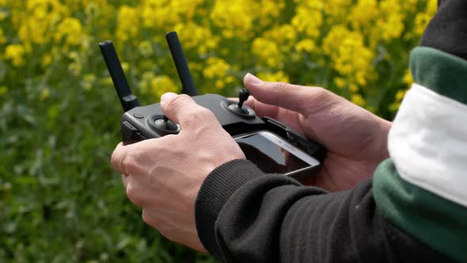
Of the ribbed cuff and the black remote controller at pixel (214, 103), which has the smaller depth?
The ribbed cuff
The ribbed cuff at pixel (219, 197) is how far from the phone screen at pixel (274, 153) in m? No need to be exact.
0.14 meters
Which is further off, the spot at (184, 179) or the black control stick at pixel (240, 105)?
The black control stick at pixel (240, 105)
